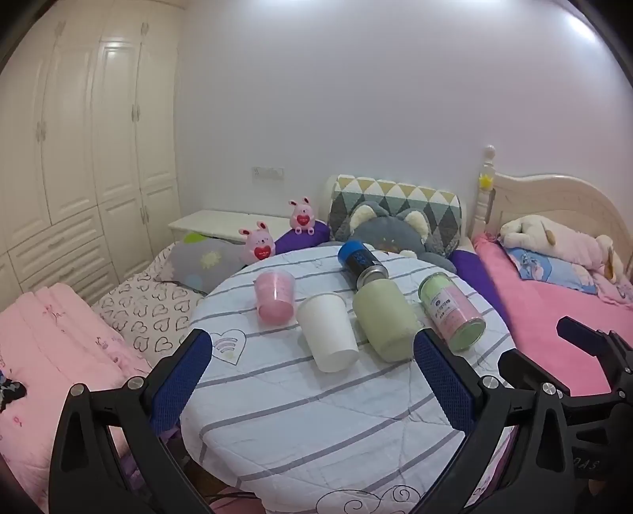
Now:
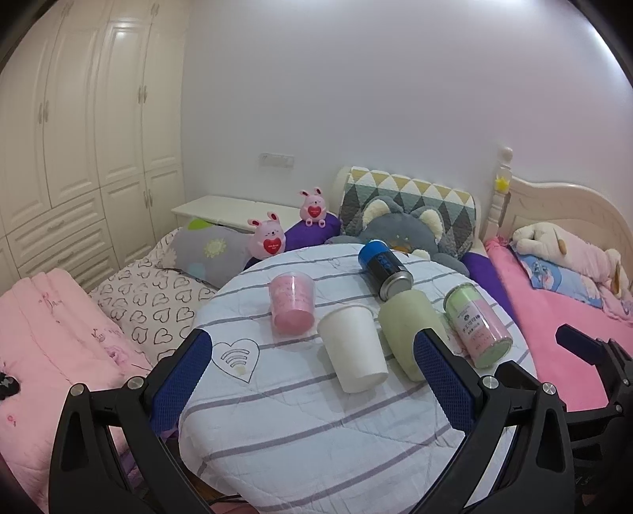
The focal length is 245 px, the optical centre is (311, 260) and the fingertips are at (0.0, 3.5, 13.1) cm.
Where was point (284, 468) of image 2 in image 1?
[266, 437]
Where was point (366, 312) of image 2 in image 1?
[337, 299]
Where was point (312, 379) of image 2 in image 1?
[292, 360]
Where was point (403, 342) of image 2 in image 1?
[375, 327]
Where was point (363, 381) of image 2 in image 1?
[336, 360]
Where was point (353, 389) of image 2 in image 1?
[329, 369]
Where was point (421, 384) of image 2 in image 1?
[395, 365]
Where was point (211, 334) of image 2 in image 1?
[208, 331]
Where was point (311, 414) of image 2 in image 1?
[290, 390]
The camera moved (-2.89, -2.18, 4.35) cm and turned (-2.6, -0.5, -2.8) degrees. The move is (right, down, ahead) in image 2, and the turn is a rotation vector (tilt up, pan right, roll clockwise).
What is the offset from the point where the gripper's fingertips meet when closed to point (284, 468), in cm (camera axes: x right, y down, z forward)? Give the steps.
Match in image 1: (266, 437)
Lens distortion: too large to triangulate
Depth by eye ~ 16.2 cm
Right of the camera ~ -2.4 cm
Down from the camera ~ 19.1 cm
Offset = (right, down, depth) - fingertips = (-2.4, 19.1, 16.2) - (0.0, 3.5, 13.1) = (-2.4, 15.6, 3.1) cm
Between the fingers? no
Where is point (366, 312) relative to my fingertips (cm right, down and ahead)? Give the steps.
Match in image 1: (337, 299)
Lens distortion: small
Without the rotation = (337, 299) rotated by (2.6, 0.5, 2.8) degrees = (337, 289)
Parallax in x = 337 - 366 = -29 px
Pixels from centre = 337 - 311 = 26 px
Depth = (focal length * move right - pixels from centre * move ahead) / parallax = (245 * (-2.89) - 26 * 4.35) / (-29) = (-708.05 - 113.1) / (-29) = -821.15 / (-29) = 28.3 cm
Right of the camera ~ 6.6 cm
Down from the camera ~ 6.3 cm
Offset = (right, down, depth) - fingertips = (6.6, 6.3, 28.3) - (0.0, 3.5, 13.1) = (6.6, 2.8, 15.2) cm
Between the fingers? no
